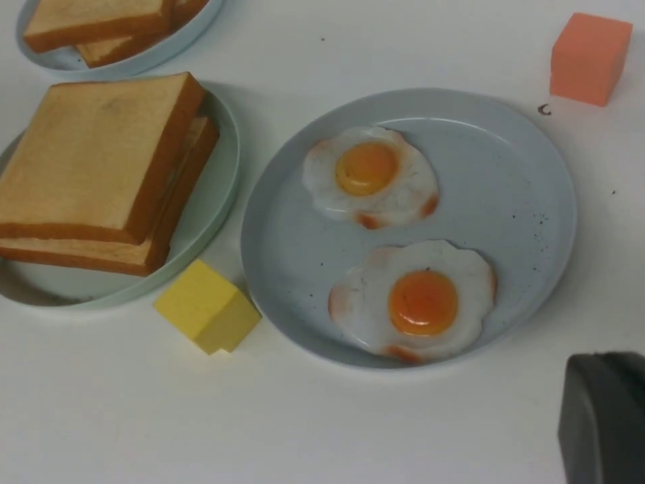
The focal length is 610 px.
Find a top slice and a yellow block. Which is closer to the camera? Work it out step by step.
Top slice: pixel (68, 22), depth ~ 47.0 cm
Yellow block: pixel (203, 304), depth ~ 31.5 cm
Comparison: 31.5 < 47.0
Closer: yellow block
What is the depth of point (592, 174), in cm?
34.8
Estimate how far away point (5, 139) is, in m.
0.471
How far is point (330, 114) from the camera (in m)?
0.387
